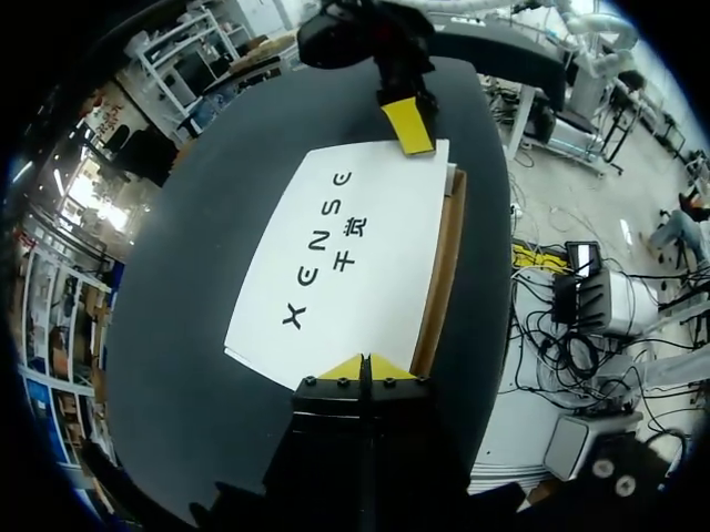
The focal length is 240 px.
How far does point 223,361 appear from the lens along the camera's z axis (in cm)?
19.8

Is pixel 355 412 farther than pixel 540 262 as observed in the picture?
No

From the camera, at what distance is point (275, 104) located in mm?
379

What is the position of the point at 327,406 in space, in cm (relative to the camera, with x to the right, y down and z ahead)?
(-1.3, 4.4, 6.8)

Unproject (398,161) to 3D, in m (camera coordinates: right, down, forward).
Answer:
(0.025, -0.084, 0.160)

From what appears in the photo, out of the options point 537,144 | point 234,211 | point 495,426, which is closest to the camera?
point 234,211

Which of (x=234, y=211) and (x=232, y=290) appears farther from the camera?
(x=234, y=211)

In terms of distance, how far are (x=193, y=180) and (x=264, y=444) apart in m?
0.465

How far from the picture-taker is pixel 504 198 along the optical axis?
0.195 m

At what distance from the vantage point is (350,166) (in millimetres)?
168

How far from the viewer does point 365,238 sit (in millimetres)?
140

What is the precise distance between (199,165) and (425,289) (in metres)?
0.512

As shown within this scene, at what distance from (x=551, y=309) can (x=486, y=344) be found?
0.840 metres

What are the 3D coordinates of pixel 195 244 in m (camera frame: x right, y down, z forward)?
(-0.244, -0.043, 0.270)

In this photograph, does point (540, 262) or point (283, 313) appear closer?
point (283, 313)

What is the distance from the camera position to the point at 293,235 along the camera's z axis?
16.2cm

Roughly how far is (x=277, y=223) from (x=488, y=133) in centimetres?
27.5

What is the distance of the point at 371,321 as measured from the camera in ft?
0.403

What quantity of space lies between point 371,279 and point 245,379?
164 millimetres

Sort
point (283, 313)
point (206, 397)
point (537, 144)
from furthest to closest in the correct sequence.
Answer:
point (537, 144) > point (206, 397) > point (283, 313)

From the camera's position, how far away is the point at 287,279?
0.489ft

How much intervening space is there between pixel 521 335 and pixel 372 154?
85.3cm

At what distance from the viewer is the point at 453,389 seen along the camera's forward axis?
151 millimetres
